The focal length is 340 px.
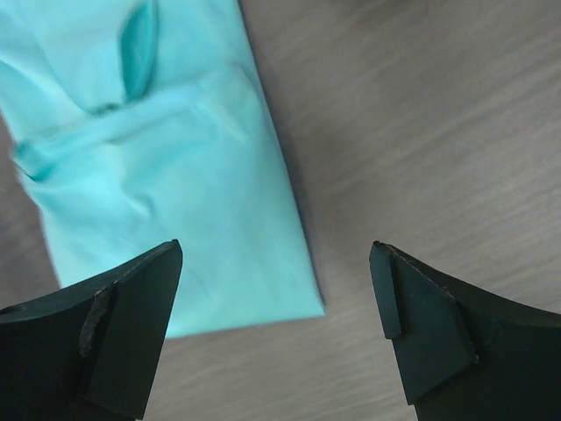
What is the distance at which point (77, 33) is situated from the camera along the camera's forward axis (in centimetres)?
25.7

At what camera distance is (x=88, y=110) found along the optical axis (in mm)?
249

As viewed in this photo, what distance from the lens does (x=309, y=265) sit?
0.238 meters

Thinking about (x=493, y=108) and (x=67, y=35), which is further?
(x=67, y=35)

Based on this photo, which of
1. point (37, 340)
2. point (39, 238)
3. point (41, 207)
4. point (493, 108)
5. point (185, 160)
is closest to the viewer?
point (37, 340)

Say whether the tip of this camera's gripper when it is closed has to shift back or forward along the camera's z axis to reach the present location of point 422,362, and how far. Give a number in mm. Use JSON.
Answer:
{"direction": "back", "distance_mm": 52}

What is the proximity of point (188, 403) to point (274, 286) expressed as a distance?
5.98 inches

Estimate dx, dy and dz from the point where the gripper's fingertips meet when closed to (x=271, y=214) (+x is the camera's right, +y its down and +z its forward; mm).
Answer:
(-4, -15, 88)

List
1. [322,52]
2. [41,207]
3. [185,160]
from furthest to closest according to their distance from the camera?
[41,207], [185,160], [322,52]

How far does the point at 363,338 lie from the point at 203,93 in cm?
20.7

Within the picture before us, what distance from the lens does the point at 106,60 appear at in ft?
0.799

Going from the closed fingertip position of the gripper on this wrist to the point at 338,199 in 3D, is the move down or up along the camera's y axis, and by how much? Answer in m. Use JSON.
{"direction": "up", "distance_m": 0.025}

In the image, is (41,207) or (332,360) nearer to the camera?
(332,360)

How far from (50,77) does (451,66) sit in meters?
0.284

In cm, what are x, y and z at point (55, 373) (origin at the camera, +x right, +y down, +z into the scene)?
(-4.5, 3.3, 6.8)

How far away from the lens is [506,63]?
198 millimetres

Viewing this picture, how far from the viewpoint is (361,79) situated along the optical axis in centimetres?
22.1

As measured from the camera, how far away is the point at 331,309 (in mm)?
253

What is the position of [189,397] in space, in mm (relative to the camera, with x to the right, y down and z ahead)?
(-82, 167, 303)

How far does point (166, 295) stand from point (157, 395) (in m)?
0.237

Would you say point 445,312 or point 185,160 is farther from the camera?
point 185,160

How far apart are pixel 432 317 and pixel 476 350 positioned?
0.020 m

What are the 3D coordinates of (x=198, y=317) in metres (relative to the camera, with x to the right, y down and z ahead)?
(-0.064, 0.082, 0.262)

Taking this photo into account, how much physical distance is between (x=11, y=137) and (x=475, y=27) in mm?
377

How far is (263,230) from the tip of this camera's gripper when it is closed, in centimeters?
9.4

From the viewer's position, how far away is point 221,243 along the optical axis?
0.255 metres

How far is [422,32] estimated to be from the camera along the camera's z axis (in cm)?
20.7
